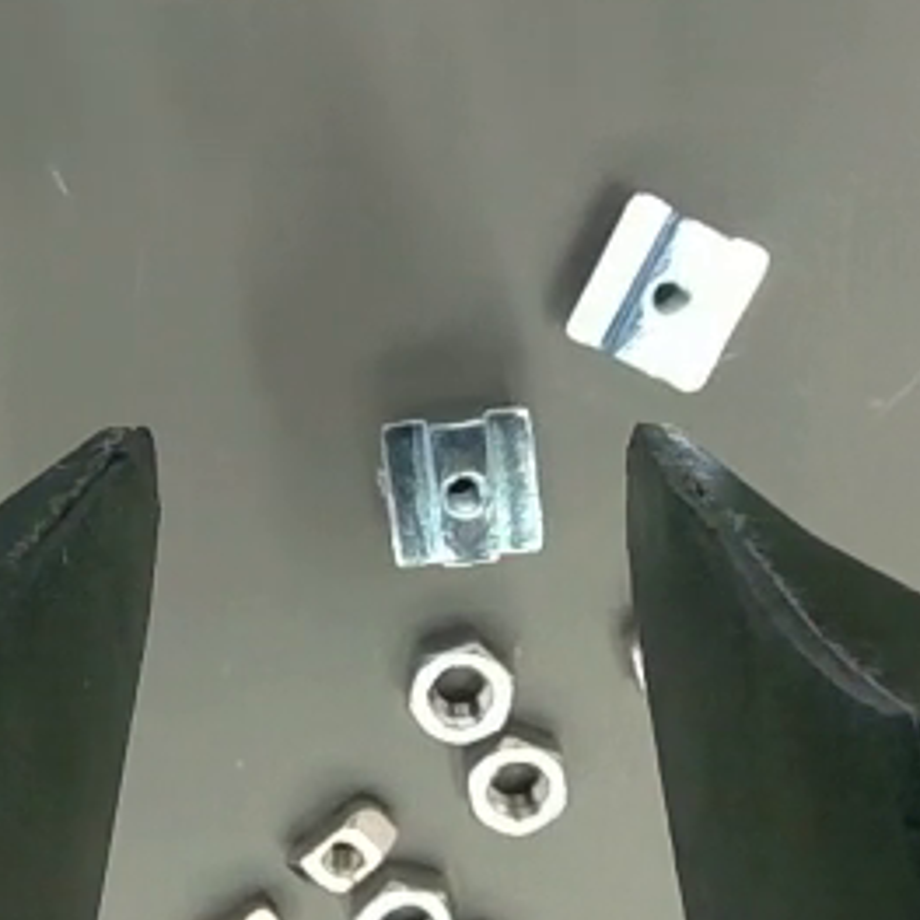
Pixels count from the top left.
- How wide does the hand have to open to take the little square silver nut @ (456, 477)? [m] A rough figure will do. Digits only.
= 0.02
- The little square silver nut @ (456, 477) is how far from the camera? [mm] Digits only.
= 176
